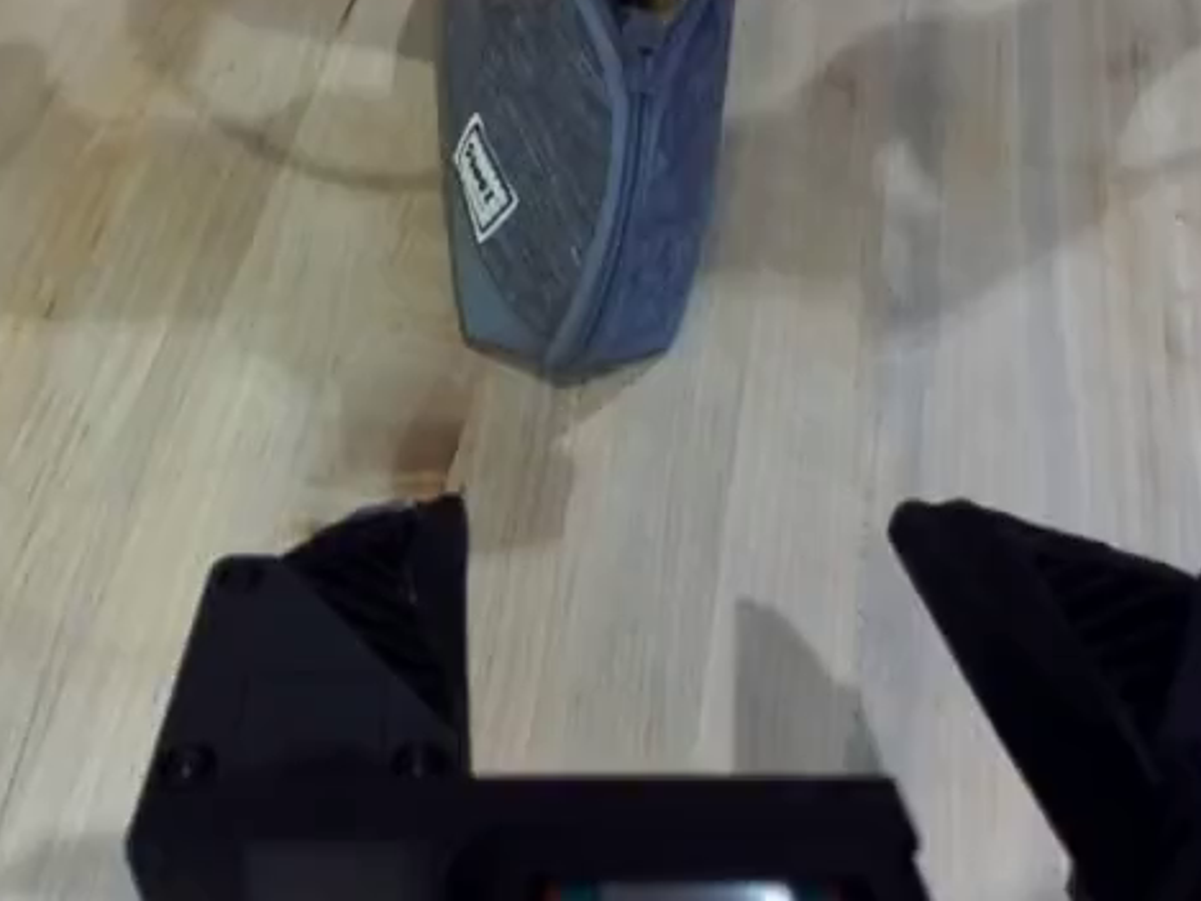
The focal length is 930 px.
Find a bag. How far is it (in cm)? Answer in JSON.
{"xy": [562, 170], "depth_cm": 27.0}
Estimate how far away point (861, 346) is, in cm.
33.9
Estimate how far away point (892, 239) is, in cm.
36.1
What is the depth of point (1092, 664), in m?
0.147
